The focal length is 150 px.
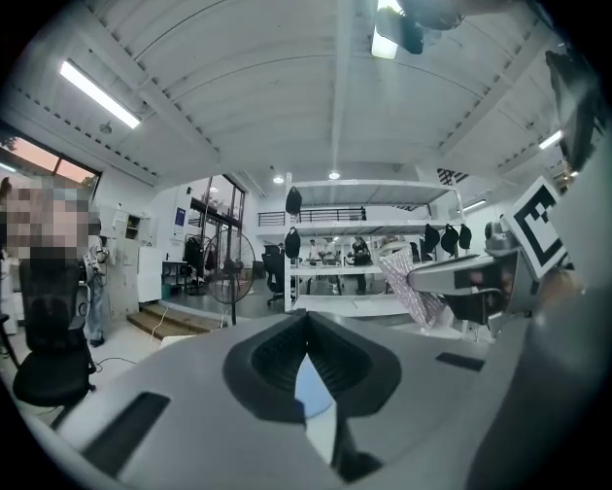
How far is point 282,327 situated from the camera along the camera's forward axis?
0.270ft

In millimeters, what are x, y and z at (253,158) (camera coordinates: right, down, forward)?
(-890, -1446, 2157)

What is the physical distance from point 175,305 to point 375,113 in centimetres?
429.9

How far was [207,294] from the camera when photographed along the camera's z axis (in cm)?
297.6

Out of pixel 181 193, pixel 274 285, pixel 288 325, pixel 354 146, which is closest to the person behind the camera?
pixel 288 325

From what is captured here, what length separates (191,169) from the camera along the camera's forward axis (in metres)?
2.09

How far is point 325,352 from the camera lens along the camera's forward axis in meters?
0.08

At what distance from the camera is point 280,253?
2455 millimetres

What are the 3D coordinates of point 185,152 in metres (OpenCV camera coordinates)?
(-1.965, -1.498, 1.705)

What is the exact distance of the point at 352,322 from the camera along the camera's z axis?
89 mm

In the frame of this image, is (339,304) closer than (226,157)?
Yes

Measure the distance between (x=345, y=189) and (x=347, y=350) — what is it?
158.2 cm

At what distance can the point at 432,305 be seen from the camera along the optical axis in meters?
0.14

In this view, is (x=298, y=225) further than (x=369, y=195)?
No

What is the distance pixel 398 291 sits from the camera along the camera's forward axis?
0.18 meters

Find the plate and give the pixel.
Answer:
(311, 390)

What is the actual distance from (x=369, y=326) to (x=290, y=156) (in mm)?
2632

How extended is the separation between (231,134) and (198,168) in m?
1.00
